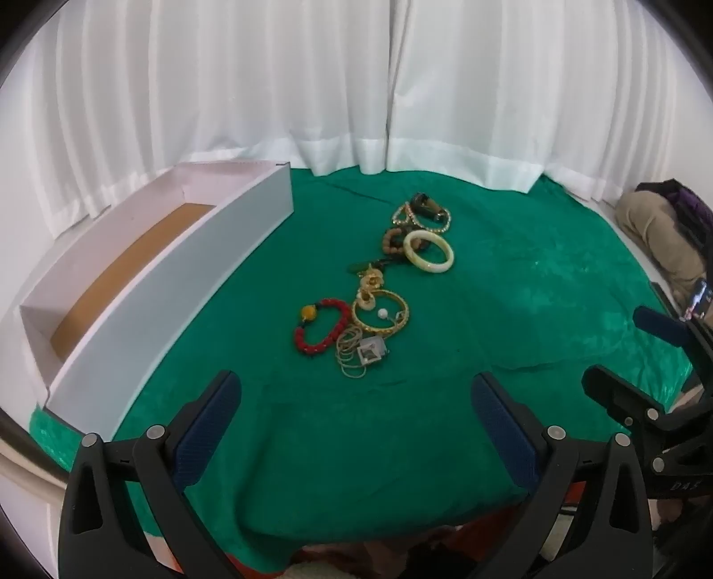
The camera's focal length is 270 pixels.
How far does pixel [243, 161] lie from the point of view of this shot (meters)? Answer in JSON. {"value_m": 0.419}
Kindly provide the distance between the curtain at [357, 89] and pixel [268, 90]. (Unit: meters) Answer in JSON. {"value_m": 0.206}
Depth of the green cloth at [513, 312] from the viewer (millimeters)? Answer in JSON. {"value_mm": 313}
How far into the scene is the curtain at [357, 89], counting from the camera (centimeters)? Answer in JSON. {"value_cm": 48.9}
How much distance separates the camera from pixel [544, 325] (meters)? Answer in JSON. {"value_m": 0.297}
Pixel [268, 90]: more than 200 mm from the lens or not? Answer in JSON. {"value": true}
